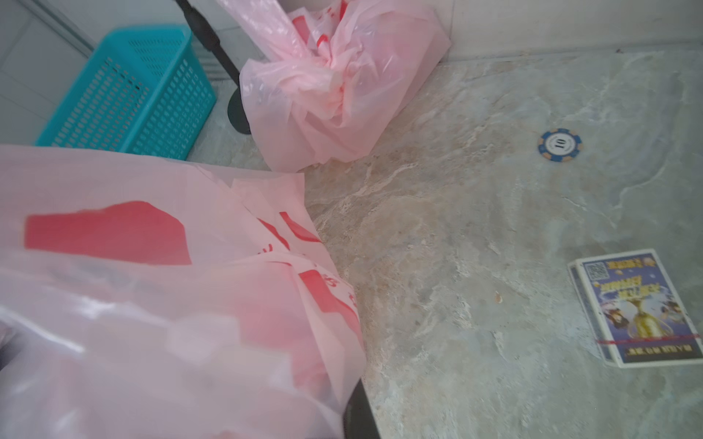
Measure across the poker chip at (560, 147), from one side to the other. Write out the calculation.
Actual span ≈ 4.1 cm
Opposite edges: (560, 128), (560, 161)
Apparent span = 161 − 128 = 33 px
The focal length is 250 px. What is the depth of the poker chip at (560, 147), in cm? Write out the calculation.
Depth = focal length × actual span / apparent span = 250 × 4.1 / 33 = 31.1 cm
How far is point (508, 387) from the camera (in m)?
0.24
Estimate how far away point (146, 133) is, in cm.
39.3
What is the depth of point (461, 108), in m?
0.34
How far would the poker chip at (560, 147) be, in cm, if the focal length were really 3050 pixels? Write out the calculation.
Depth = focal length × actual span / apparent span = 3050 × 4.1 / 33 = 378.9 cm
